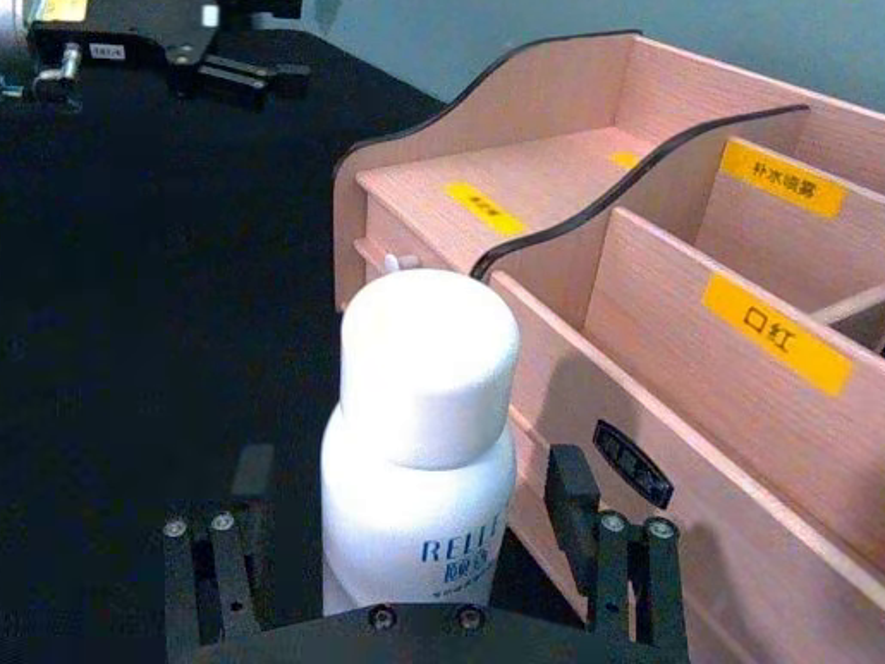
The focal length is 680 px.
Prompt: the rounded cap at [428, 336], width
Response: The breadth of the rounded cap at [428, 336] is about 1.4 inches.

